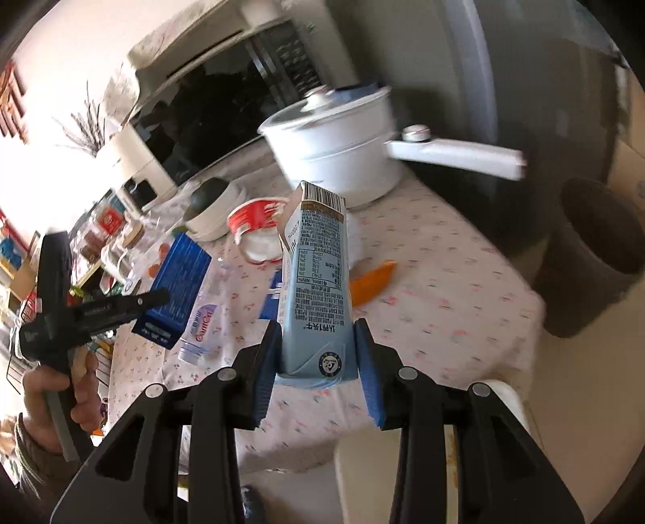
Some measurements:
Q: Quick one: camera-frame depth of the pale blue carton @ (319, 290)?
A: 13.1 cm
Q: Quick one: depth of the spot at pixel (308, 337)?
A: 11.5 cm
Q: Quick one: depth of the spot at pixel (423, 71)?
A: 33.0 cm
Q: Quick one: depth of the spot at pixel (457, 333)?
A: 22.1 cm
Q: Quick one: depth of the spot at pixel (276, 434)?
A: 21.7 cm
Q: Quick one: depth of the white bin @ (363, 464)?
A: 17.2 cm
